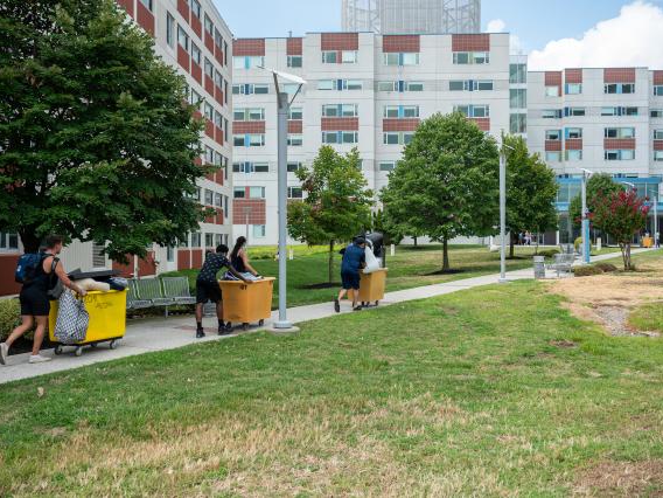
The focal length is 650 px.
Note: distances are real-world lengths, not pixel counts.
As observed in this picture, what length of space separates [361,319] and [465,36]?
188ft

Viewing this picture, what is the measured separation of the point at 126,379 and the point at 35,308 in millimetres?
2358

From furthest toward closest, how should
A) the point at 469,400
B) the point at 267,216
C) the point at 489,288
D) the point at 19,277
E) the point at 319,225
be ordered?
the point at 267,216
the point at 319,225
the point at 489,288
the point at 19,277
the point at 469,400

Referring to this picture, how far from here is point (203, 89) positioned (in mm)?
39844

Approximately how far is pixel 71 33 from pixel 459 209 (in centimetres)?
2359

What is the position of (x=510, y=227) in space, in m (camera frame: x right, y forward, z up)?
(11.04, 40.03, 1.33)

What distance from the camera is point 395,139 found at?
65250 mm

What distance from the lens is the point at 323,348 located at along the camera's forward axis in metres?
10.2

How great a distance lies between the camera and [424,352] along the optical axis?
996 cm

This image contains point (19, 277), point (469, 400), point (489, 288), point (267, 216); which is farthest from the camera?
point (267, 216)

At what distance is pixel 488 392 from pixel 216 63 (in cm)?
3969

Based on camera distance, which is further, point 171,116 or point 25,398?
point 171,116

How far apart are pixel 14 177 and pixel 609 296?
14.8 m

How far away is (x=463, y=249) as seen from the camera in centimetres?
5603

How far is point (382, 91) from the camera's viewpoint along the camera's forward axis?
6512cm

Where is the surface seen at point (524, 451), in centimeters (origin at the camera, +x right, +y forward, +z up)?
(151, 507, -158)

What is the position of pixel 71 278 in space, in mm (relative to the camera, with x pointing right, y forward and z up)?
(-3963, 9914, -454)

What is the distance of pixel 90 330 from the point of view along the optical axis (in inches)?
396

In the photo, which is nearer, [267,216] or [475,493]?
[475,493]

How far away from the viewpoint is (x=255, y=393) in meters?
7.04

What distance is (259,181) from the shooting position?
65750 millimetres

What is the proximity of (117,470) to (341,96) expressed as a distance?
61.7 m

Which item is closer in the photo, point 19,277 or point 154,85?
point 19,277
